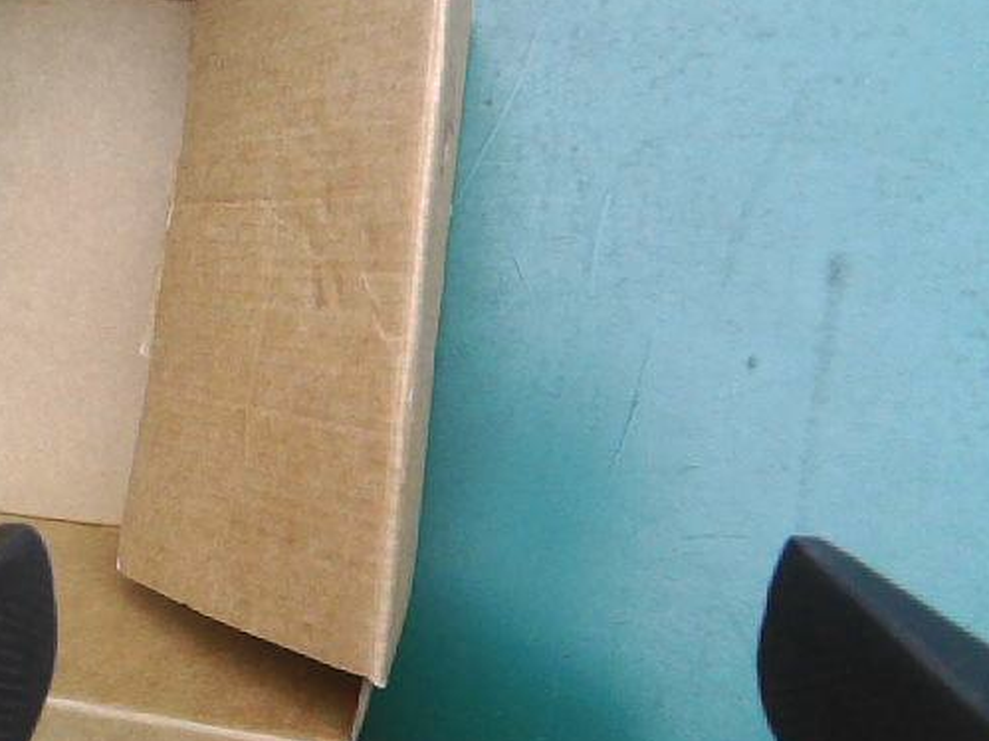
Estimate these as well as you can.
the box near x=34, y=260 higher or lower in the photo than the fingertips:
higher
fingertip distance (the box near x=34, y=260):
24.2 cm
